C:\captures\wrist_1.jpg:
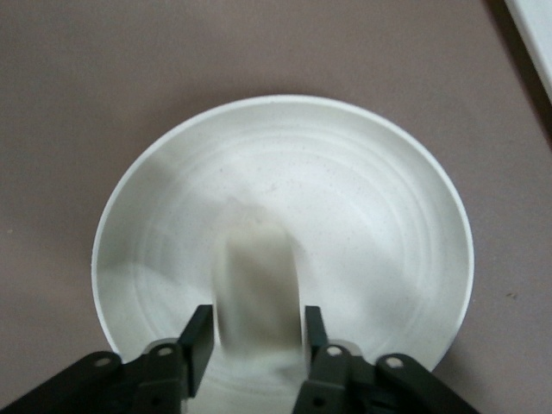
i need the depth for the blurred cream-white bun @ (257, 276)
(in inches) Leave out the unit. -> 6.6
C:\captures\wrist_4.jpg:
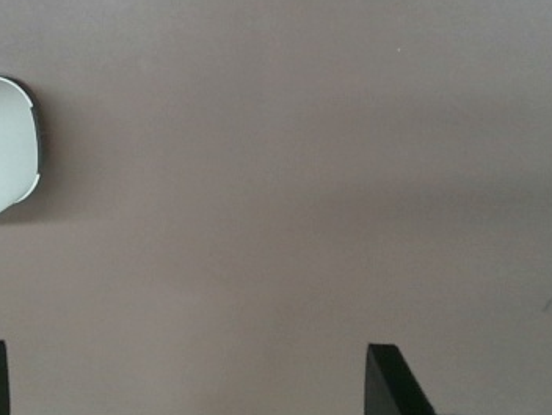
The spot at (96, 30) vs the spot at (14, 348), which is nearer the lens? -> spot at (96, 30)
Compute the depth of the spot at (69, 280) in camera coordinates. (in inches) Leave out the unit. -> 26.0
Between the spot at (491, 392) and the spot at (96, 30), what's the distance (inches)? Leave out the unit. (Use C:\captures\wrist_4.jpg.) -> 22.7
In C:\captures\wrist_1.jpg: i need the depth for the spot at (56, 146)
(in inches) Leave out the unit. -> 6.6
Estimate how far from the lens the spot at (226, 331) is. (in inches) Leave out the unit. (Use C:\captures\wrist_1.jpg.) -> 6.3
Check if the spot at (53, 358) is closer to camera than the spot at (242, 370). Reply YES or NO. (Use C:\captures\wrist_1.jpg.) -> NO
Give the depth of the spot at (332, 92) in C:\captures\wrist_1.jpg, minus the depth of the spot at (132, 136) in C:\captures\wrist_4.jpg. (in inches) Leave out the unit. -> -17.8
